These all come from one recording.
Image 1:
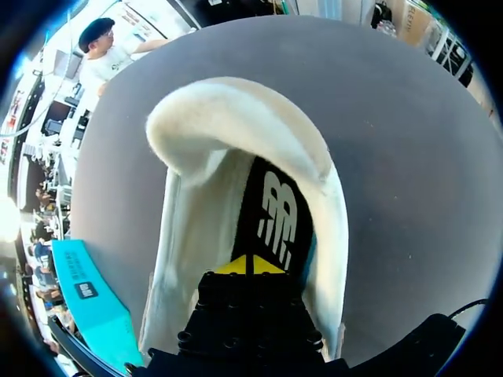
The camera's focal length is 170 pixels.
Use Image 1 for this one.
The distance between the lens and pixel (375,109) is 4.6 inches.
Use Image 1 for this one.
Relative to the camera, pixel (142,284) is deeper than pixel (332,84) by 2.3 inches.
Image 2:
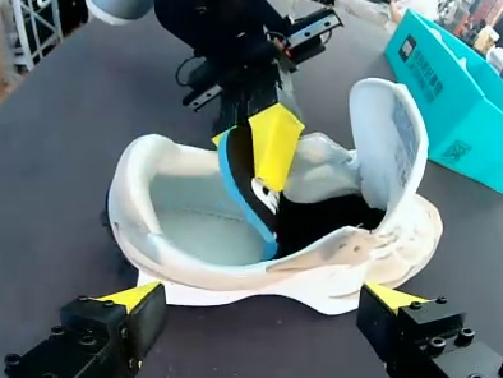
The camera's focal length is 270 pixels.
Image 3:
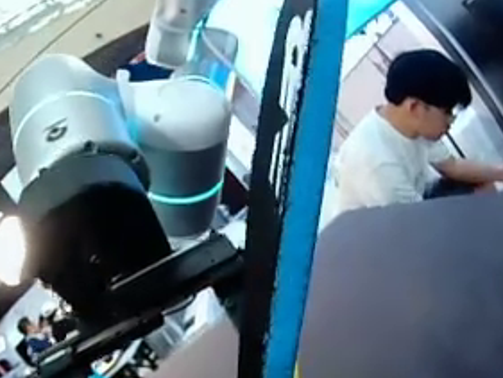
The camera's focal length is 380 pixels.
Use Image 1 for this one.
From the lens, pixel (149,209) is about 7.6 inches away.
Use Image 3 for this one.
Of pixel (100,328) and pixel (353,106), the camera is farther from pixel (353,106).
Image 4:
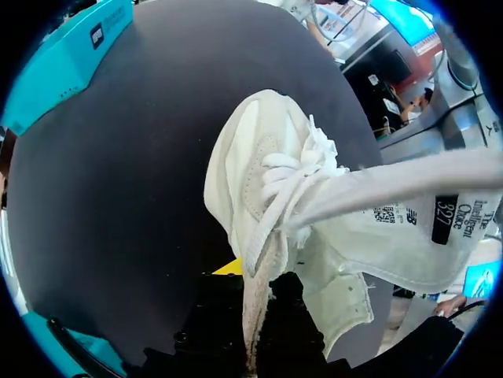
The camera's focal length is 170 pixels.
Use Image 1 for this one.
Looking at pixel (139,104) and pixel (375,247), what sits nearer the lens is pixel (375,247).
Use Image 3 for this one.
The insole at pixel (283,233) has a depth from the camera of 2.9 inches.
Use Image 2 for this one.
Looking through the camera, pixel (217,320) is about 7.5 inches away.
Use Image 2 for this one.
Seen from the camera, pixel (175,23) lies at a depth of 6.0 inches.
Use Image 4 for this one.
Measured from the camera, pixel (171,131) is 7.2 inches away.
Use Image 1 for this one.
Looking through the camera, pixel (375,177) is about 4.6 inches away.
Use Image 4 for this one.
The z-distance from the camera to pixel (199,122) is 7.7 inches.
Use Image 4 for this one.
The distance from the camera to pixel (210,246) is 6.9 inches.
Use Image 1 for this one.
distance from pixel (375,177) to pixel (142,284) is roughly 13.1 inches
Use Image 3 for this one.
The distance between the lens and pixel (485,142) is 64.1 inches.
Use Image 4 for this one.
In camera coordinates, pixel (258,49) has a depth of 10.4 inches.
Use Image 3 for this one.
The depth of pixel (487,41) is 57.1 inches.
